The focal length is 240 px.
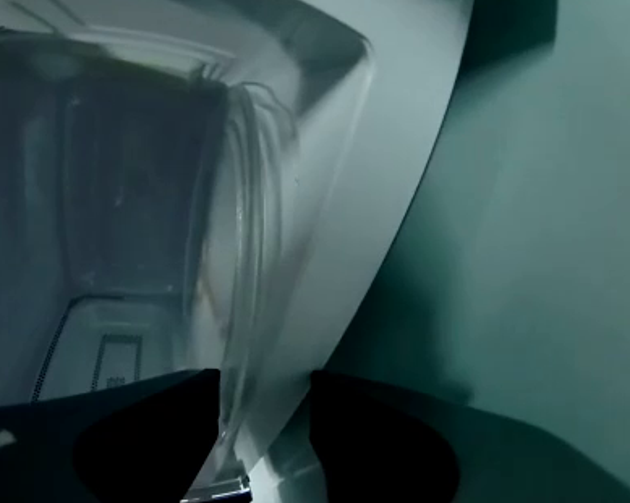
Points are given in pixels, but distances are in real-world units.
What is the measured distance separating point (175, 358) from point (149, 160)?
22.9 centimetres

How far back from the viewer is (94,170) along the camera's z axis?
172 mm

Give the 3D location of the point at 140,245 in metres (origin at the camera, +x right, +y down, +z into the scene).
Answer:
(-0.213, -0.009, 0.253)

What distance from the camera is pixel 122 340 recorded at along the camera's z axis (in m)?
0.23

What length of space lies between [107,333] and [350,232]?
0.33 metres

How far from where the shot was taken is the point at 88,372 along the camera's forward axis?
0.18 m

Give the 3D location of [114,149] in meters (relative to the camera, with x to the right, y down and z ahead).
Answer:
(-0.191, -0.103, 0.179)

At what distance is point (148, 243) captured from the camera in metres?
0.26

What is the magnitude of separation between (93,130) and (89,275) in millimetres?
190

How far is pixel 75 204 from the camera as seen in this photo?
0.576ft

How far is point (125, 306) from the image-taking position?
0.27 m

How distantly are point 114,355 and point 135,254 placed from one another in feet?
0.42

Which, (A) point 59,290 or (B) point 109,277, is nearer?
(A) point 59,290

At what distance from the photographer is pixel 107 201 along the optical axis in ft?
0.66

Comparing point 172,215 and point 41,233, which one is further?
point 172,215

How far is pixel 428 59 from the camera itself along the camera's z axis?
0.06 m

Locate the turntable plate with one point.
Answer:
[237, 270]

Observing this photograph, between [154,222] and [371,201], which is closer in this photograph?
[371,201]
